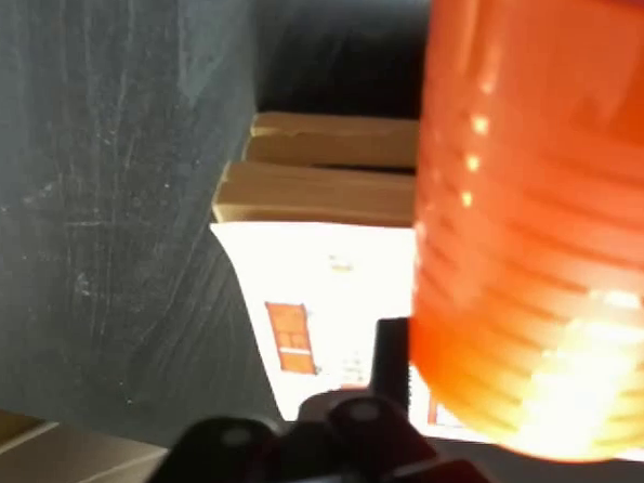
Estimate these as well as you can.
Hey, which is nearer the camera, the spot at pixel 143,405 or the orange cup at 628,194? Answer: The orange cup at 628,194 is closest.
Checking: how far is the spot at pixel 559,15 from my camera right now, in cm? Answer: It's about 9.5 centimetres away.
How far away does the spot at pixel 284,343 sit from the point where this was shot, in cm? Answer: Roughly 24.2 centimetres.
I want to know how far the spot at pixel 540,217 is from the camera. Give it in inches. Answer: The depth is 4.3 inches.
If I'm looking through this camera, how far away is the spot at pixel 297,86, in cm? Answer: The depth is 22.1 centimetres.
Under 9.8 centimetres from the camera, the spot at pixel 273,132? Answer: no
